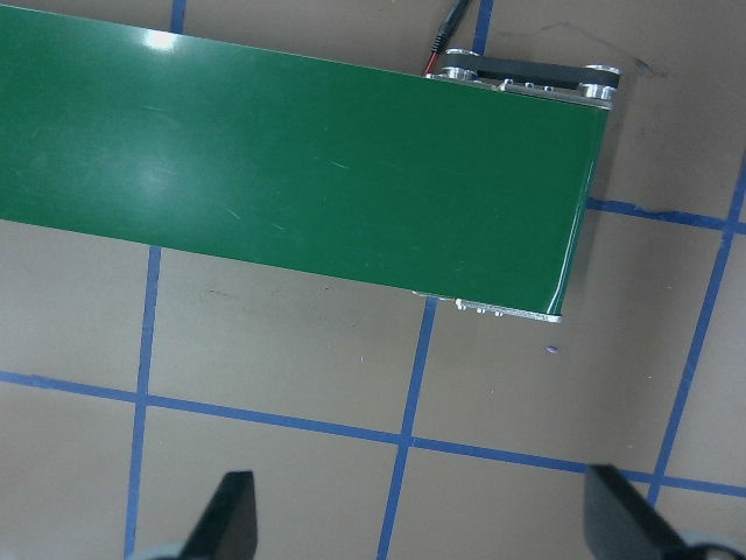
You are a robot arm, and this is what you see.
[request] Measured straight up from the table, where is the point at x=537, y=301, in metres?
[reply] 0.073
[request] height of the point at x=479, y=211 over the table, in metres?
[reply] 0.071
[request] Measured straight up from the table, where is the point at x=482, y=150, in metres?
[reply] 0.070
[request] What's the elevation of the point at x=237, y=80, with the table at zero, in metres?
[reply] 0.068
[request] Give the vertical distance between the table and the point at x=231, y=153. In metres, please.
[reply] 0.069
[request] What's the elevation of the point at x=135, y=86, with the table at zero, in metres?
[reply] 0.068
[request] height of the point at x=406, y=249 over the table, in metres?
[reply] 0.072
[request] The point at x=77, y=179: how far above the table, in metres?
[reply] 0.069
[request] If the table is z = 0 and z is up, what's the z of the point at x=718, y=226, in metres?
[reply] 0.000
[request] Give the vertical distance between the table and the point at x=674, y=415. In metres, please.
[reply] 0.000
